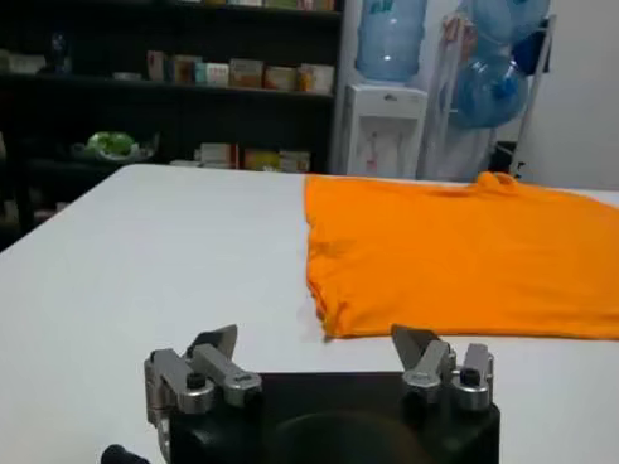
How much more distant than the spot at column 201, row 319 is the spot at column 358, row 143?
1.37 metres.
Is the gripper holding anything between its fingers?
No, it's empty.
The spot at column 566, row 303 and the spot at column 511, row 182: how much farther off is the second one?
0.37 metres.
Need depth of the spot at column 146, row 44 from the camera.
1.90 metres.
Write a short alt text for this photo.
An open robot gripper faces a piece of orange fabric laid on a white table.
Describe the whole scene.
A gripper with two dark fingers points across a white table with a piece of orange fabric lying on its right side. Behind the table are dark shelves with boxes on them and a white water dispenser topped with a blue bottle. More large blue bottles sit on a rack to the right of the dispenser.
In this image, which is closer: the shirt at column 499, row 260 or the spot at column 182, row 145?
The shirt at column 499, row 260.
